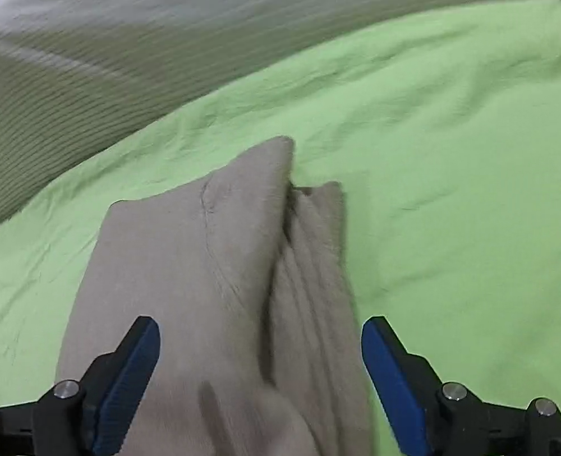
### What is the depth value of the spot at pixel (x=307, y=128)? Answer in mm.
339 millimetres or so.

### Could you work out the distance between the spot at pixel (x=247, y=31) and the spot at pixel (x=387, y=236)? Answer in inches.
Roughly 11.4 inches.

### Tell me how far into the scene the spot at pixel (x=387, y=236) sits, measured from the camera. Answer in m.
I'd estimate 0.239 metres.

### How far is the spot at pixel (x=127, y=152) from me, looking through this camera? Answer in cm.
The camera is 43.8 centimetres from the spot at pixel (x=127, y=152).

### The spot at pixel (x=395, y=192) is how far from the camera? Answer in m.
Around 0.257 metres.

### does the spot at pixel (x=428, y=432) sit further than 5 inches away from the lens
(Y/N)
N

